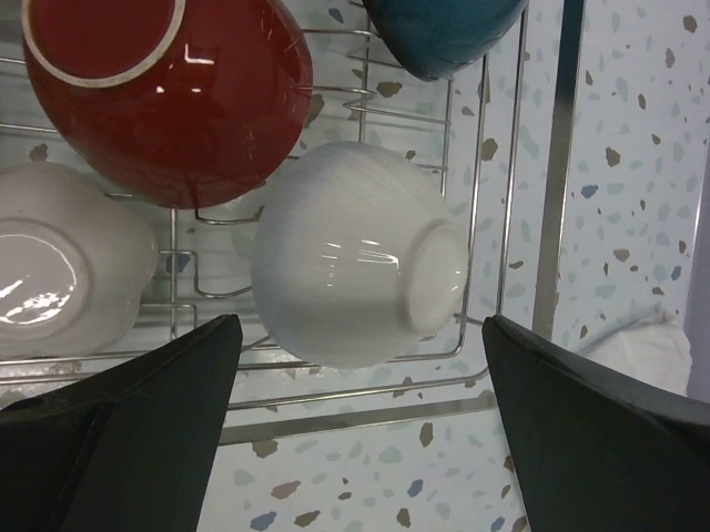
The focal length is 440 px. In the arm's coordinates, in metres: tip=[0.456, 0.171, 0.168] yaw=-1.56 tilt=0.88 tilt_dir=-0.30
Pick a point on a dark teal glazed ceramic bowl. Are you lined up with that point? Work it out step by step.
Dark teal glazed ceramic bowl: pixel (435, 38)
Where the gripper would land, going straight down: (329, 310)
Error right in the image: about 0.052 m
Error up in the image: about 0.123 m
Image right, in the arm's axes = (cos(yaw), sin(yaw)) = (cos(-1.56), sin(-1.56)) = (0.011, -1.000)
Image up, in the arm's axes = (-sin(yaw), cos(yaw)) = (1.000, 0.011)
Move = error right * image right + error up * image up = 0.052 * (0.011, -1.000) + 0.123 * (1.000, 0.011) = (0.124, -0.051) m
Target = tip + move = (0.456, 0.171) + (0.124, -0.051) = (0.580, 0.120) m
Distance to move = sqrt(0.124^2 + (-0.051)^2) = 0.134 m
Lined up (within 0.02 m)? 0.134 >= 0.02, so no
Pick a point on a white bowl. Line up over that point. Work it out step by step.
White bowl: pixel (361, 261)
Where the gripper would land, going straight down: (329, 310)
Error right in the image: about 0.011 m
Error up in the image: about 0.022 m
Image right, in the arm's axes = (cos(yaw), sin(yaw)) = (cos(-1.56), sin(-1.56)) = (0.011, -1.000)
Image up, in the arm's axes = (-sin(yaw), cos(yaw)) = (1.000, 0.011)
Move = error right * image right + error up * image up = 0.011 * (0.011, -1.000) + 0.022 * (1.000, 0.011) = (0.022, -0.011) m
Target = tip + move = (0.456, 0.171) + (0.022, -0.011) = (0.478, 0.160) m
Distance to move = sqrt(0.022^2 + (-0.011)^2) = 0.025 m
Lined up already (within 0.02 m)? 0.025 >= 0.02, so no
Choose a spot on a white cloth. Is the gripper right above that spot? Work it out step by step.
White cloth: pixel (649, 349)
Where the gripper would land, going straight down: (329, 310)
Error right in the image: about 0.328 m
Error up in the image: about -0.066 m
Image right, in the arm's axes = (cos(yaw), sin(yaw)) = (cos(-1.56), sin(-1.56)) = (0.011, -1.000)
Image up, in the arm's axes = (-sin(yaw), cos(yaw)) = (1.000, 0.011)
Move = error right * image right + error up * image up = 0.328 * (0.011, -1.000) + (-0.066) * (1.000, 0.011) = (-0.062, -0.329) m
Target = tip + move = (0.456, 0.171) + (-0.062, -0.329) = (0.394, -0.158) m
Distance to move = sqrt((-0.062)^2 + (-0.329)^2) = 0.335 m
Lined up (within 0.02 m)? 0.335 >= 0.02, so no
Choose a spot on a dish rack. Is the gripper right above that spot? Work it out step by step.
Dish rack: pixel (179, 307)
Where the gripper would land, going straight down: (329, 310)
Error right in the image: about -0.065 m
Error up in the image: about -0.010 m
Image right, in the arm's axes = (cos(yaw), sin(yaw)) = (cos(-1.56), sin(-1.56)) = (0.011, -1.000)
Image up, in the arm's axes = (-sin(yaw), cos(yaw)) = (1.000, 0.011)
Move = error right * image right + error up * image up = -0.065 * (0.011, -1.000) + (-0.010) * (1.000, 0.011) = (-0.011, 0.065) m
Target = tip + move = (0.456, 0.171) + (-0.011, 0.065) = (0.445, 0.236) m
Distance to move = sqrt((-0.011)^2 + 0.065^2) = 0.066 m
Lined up (within 0.02 m)? 0.066 >= 0.02, so no
